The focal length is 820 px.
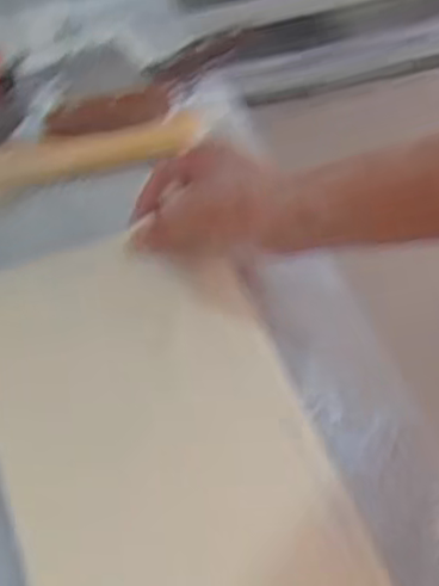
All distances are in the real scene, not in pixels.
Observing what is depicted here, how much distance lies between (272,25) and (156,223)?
1753mm

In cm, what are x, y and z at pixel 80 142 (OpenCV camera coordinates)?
(-12.4, -13.3, 73.3)

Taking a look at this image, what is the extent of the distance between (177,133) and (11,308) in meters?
0.248

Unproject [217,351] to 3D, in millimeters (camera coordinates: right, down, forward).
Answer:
(-1, 44, 615)

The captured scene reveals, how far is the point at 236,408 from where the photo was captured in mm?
589

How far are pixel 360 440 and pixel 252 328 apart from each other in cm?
11.8

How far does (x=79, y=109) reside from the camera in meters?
0.736

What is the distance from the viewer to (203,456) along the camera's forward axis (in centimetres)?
58.6

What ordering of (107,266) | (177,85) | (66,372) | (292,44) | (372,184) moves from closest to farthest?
(372,184), (66,372), (107,266), (177,85), (292,44)

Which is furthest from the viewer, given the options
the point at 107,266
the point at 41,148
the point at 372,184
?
the point at 41,148

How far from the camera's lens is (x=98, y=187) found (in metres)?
0.725

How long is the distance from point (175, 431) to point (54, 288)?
0.147 metres

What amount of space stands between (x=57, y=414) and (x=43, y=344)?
0.185ft

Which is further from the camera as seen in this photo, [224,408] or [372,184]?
[224,408]

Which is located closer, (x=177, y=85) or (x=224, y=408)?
(x=224, y=408)

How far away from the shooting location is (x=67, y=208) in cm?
71.6

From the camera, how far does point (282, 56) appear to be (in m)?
2.364

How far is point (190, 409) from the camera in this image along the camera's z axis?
0.587 metres

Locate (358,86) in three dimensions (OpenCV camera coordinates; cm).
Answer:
(37.6, -56.0, 235.9)

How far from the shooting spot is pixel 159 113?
2.519 feet

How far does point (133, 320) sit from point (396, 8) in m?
2.056

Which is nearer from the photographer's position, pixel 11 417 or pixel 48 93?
pixel 11 417

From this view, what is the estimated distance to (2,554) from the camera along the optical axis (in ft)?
1.684
